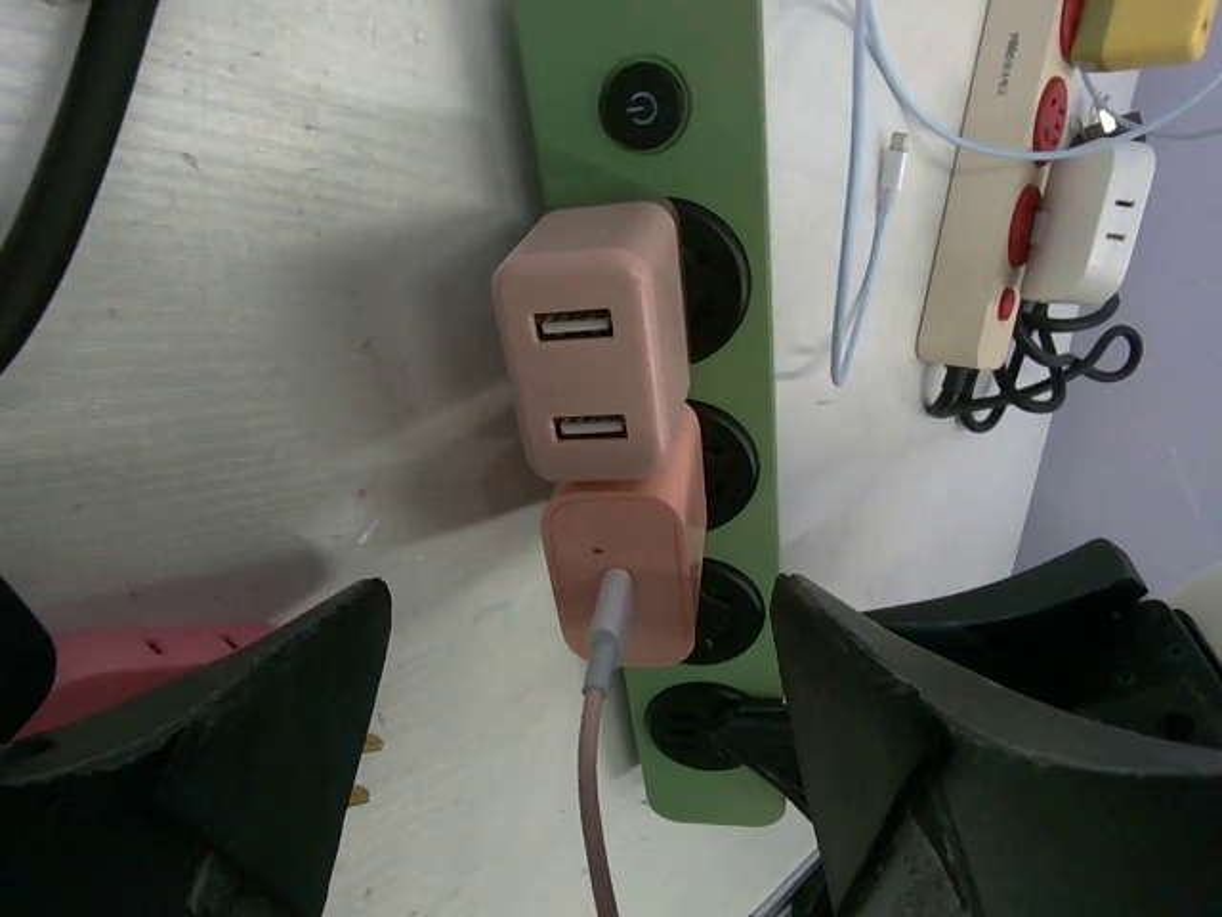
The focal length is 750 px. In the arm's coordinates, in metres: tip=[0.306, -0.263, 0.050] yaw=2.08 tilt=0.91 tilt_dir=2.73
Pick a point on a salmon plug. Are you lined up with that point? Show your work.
Salmon plug: pixel (621, 562)
Going straight down, the gripper lands at: (582, 587)
Offset right in the picture ≈ 0.001 m
Offset up in the picture ≈ 0.008 m
Picture right, in the arm's axes = (cos(yaw), sin(yaw)) = (cos(2.08), sin(2.08)) = (-0.487, 0.873)
Picture up, in the arm's axes = (-sin(yaw), cos(yaw)) = (-0.873, -0.487)
Move = offset right * picture right + offset up * picture up = 0.001 * (-0.487, 0.873) + 0.008 * (-0.873, -0.487) = (-0.007, -0.003) m
Goal = tip + move = (0.306, -0.263) + (-0.007, -0.003) = (0.299, -0.266) m
Length of the move = sqrt((-0.007)^2 + (-0.003)^2) = 0.008 m
Lined up (within 0.02 m)? 0.008 < 0.02, so yes
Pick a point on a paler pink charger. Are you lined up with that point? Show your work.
Paler pink charger: pixel (594, 344)
Going straight down, the gripper lands at: (582, 587)
Offset right in the picture ≈ -0.006 m
Offset up in the picture ≈ 0.050 m
Picture right, in the arm's axes = (cos(yaw), sin(yaw)) = (cos(2.08), sin(2.08)) = (-0.487, 0.873)
Picture up, in the arm's axes = (-sin(yaw), cos(yaw)) = (-0.873, -0.487)
Move = offset right * picture right + offset up * picture up = -0.006 * (-0.487, 0.873) + 0.050 * (-0.873, -0.487) = (-0.041, -0.030) m
Goal = tip + move = (0.306, -0.263) + (-0.041, -0.030) = (0.265, -0.293) m
Length of the move = sqrt((-0.041)^2 + (-0.030)^2) = 0.051 m
Lined up (within 0.02 m)? 0.051 >= 0.02, so no
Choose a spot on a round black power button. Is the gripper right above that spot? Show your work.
Round black power button: pixel (648, 106)
Going straight down, the gripper lands at: (582, 587)
Offset right in the picture ≈ 0.025 m
Offset up in the picture ≈ 0.089 m
Picture right, in the arm's axes = (cos(yaw), sin(yaw)) = (cos(2.08), sin(2.08)) = (-0.487, 0.873)
Picture up, in the arm's axes = (-sin(yaw), cos(yaw)) = (-0.873, -0.487)
Move = offset right * picture right + offset up * picture up = 0.025 * (-0.487, 0.873) + 0.089 * (-0.873, -0.487) = (-0.090, -0.022) m
Goal = tip + move = (0.306, -0.263) + (-0.090, -0.022) = (0.216, -0.285) m
Length of the move = sqrt((-0.090)^2 + (-0.022)^2) = 0.093 m
Lined up (within 0.02 m)? 0.093 >= 0.02, so no
